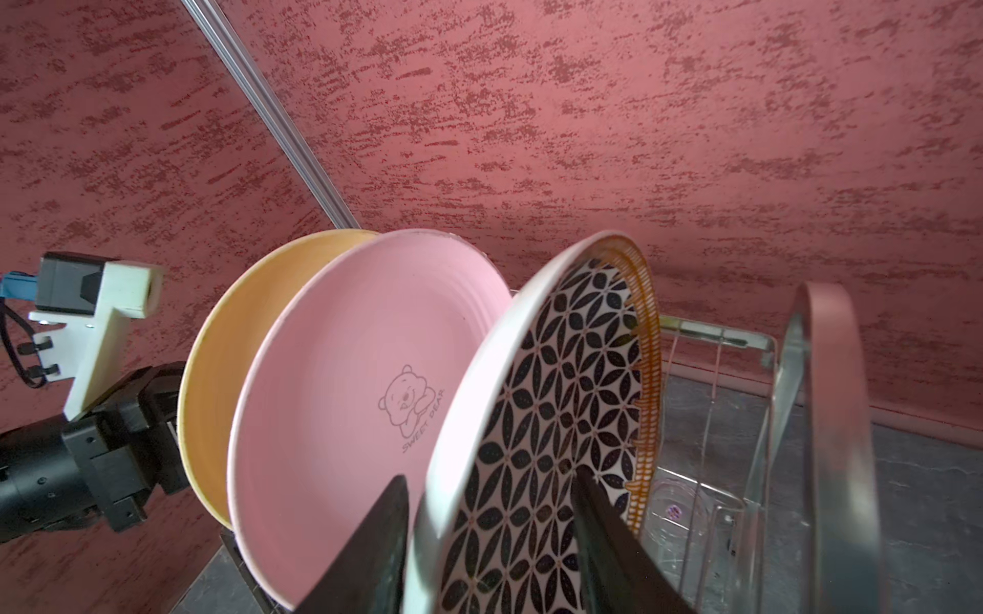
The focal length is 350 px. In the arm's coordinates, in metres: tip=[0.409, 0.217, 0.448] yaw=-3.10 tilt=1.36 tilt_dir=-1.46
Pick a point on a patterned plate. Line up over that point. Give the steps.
Patterned plate: pixel (561, 397)
Going straight down, the gripper lands at: (481, 495)
Gap right in the picture ≈ 0.023 m
Gap up in the picture ≈ 0.053 m
Picture right, in the arm's axes = (cos(yaw), sin(yaw)) = (cos(-3.10), sin(-3.10)) = (-0.999, -0.042)
Picture up, in the arm's axes = (-sin(yaw), cos(yaw)) = (0.042, -0.999)
Move = gap right × picture right + gap up × picture up = 0.023 × (-0.999, -0.042) + 0.053 × (0.042, -0.999) = (-0.021, -0.054) m
Goal = tip + move = (0.409, 0.217) + (-0.021, -0.054) = (0.388, 0.163) m
Distance to move = √((-0.021)² + (-0.054)²) = 0.058 m
Lined up before moving (within 0.02 m)? 0.058 ≥ 0.02, so no
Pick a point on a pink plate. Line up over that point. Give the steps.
Pink plate: pixel (370, 346)
Going straight down, the gripper lands at: (481, 495)
Gap right in the picture ≈ -0.070 m
Gap up in the picture ≈ 0.089 m
Picture right, in the arm's axes = (cos(yaw), sin(yaw)) = (cos(-3.10), sin(-3.10)) = (-0.999, -0.042)
Picture up, in the arm's axes = (-sin(yaw), cos(yaw)) = (0.042, -0.999)
Move = gap right × picture right + gap up × picture up = -0.070 × (-0.999, -0.042) + 0.089 × (0.042, -0.999) = (0.074, -0.086) m
Goal = tip + move = (0.409, 0.217) + (0.074, -0.086) = (0.483, 0.131) m
Distance to move = √(0.074² + (-0.086)²) = 0.113 m
Lined up before moving (within 0.02 m)? 0.113 ≥ 0.02, so no
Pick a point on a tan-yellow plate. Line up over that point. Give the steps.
Tan-yellow plate: pixel (233, 331)
Going straight down, the gripper lands at: (481, 495)
Gap right in the picture ≈ -0.130 m
Gap up in the picture ≈ 0.089 m
Picture right, in the arm's axes = (cos(yaw), sin(yaw)) = (cos(-3.10), sin(-3.10)) = (-0.999, -0.042)
Picture up, in the arm's axes = (-sin(yaw), cos(yaw)) = (0.042, -0.999)
Move = gap right × picture right + gap up × picture up = -0.130 × (-0.999, -0.042) + 0.089 × (0.042, -0.999) = (0.134, -0.083) m
Goal = tip + move = (0.409, 0.217) + (0.134, -0.083) = (0.543, 0.134) m
Distance to move = √(0.134² + (-0.083)²) = 0.158 m
Lined up before moving (within 0.02 m)? 0.158 ≥ 0.02, so no
